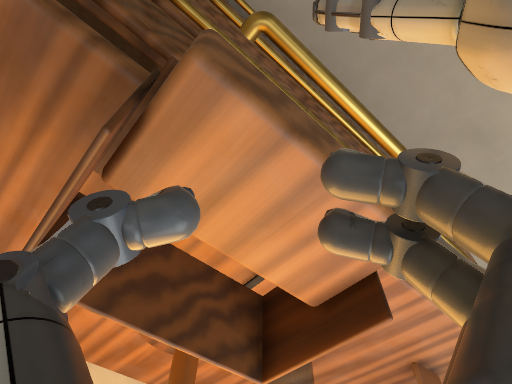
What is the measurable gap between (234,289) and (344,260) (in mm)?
181

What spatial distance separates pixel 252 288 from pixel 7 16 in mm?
468

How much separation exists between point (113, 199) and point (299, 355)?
0.321 meters

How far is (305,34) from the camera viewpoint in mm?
1042

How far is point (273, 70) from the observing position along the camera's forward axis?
80.8cm

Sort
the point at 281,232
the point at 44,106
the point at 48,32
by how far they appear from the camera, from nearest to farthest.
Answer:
1. the point at 281,232
2. the point at 48,32
3. the point at 44,106

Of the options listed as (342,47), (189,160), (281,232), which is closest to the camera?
(189,160)

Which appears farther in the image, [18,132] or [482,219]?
[18,132]

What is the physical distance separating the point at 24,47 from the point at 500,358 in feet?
1.416

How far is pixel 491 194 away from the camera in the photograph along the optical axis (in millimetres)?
75

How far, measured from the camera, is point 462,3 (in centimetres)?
12.4

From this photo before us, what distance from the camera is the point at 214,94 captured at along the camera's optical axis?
0.738 feet

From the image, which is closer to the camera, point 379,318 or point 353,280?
point 379,318

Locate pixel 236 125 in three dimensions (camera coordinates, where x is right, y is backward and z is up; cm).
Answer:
(-1.4, -23.8, 4.7)

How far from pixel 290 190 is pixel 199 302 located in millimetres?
200

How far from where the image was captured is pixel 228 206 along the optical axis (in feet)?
0.924

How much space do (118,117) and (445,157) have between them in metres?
0.186

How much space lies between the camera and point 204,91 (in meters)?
0.224

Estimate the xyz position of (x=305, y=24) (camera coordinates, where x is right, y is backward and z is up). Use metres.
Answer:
(0.152, -1.026, 0.514)

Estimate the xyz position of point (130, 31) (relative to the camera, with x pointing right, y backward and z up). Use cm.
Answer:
(-15.8, -42.0, 20.2)

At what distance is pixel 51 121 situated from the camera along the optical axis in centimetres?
38.6

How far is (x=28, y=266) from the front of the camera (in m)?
0.079
